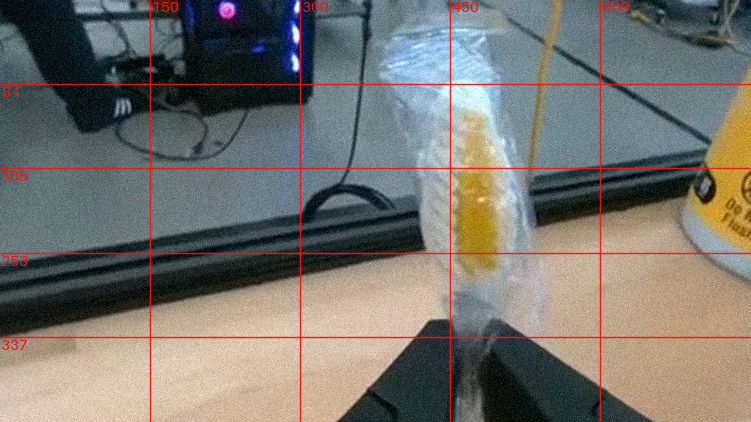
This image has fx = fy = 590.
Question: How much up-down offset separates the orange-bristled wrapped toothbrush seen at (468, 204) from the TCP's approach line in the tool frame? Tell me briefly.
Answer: Estimate: 28 mm up.

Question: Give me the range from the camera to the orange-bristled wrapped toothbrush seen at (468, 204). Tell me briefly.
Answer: That's 96 mm.

